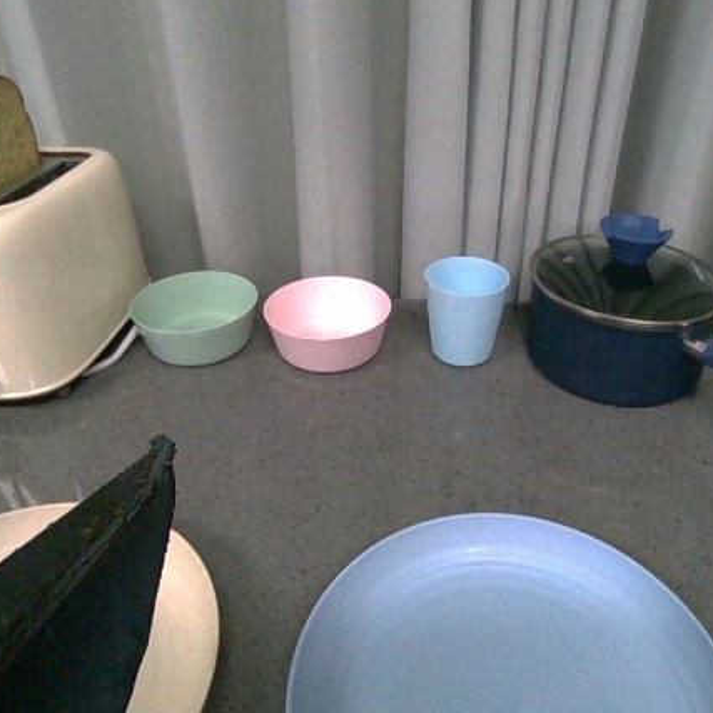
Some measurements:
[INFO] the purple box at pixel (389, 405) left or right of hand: no purple box in view
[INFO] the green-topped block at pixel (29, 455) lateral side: no green-topped block visible
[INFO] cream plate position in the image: (194, 620)
